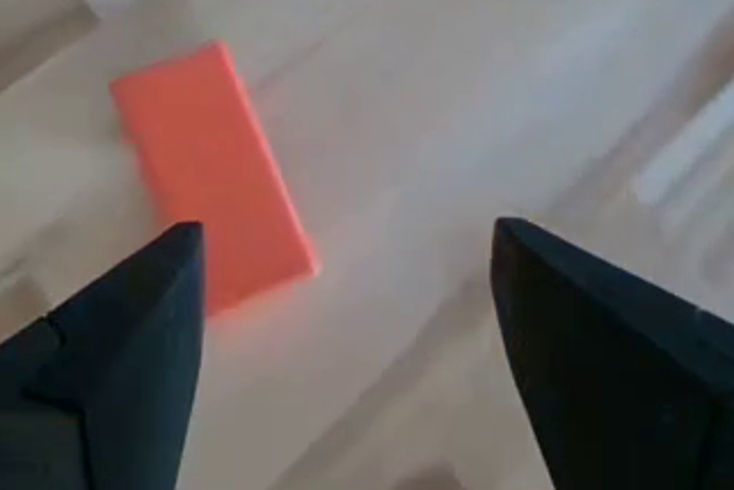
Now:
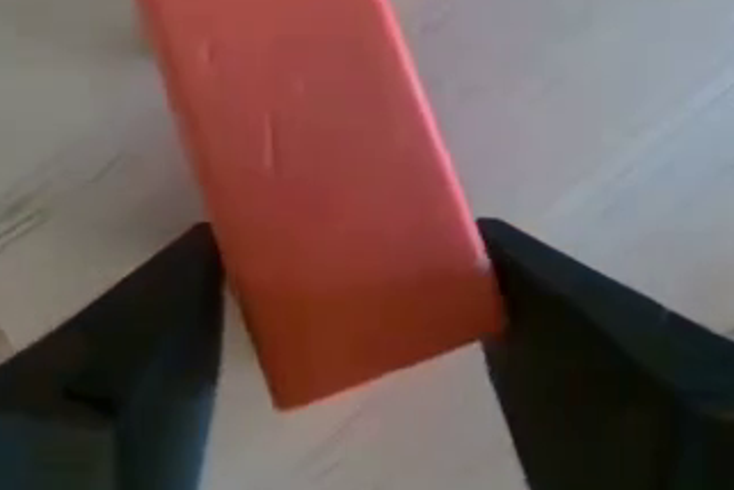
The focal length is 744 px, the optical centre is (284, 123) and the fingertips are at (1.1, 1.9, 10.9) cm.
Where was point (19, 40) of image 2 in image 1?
[49, 134]
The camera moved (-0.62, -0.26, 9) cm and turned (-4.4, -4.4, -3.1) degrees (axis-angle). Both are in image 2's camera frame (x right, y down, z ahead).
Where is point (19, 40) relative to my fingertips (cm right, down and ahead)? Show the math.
Same point in image 1: (49, 134)
Lens distortion: small
With the camera's turn undone = (49, 134) rotated by (4.4, 4.4, 3.1) degrees = (111, 66)
Parallax in x = 111 - 19 = 92 px
Pixels from centre = 111 - 284 = -173 px
Depth = (focal length * move right - pixels from centre * move ahead) / parallax = (744 * (-0.62) - (-173) * 9) / 92 = (-461.28 - (-1557)) / 92 = 1095.72 / 92 = 11.9 cm
Right of the camera = (x - centre x) * depth / focal length = (19 - 284) * 11.9 / 744 = -4.2 cm
Down from the camera = (y - centre y) * depth / focal length = (40 - 123) * 11.9 / 744 = -1.3 cm
Offset = (right, down, depth) - fingertips = (-4.2, -1.3, 11.9) - (1.1, 1.9, 10.9) = (-5.3, -3.2, 1.0) cm
Is that point where the fingertips would close? no
